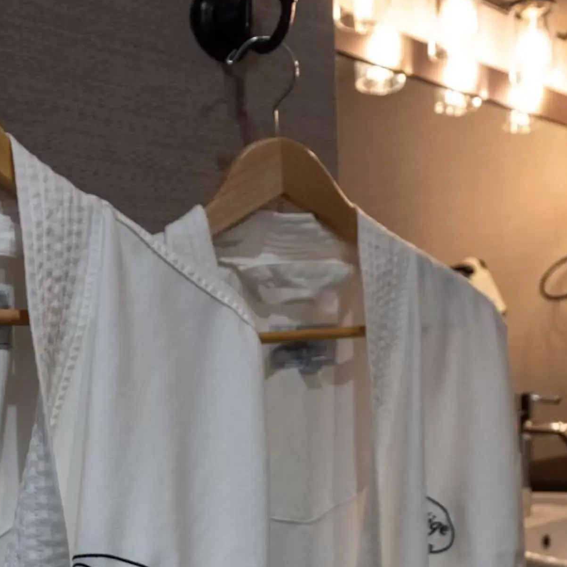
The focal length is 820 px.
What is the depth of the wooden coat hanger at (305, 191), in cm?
75.2
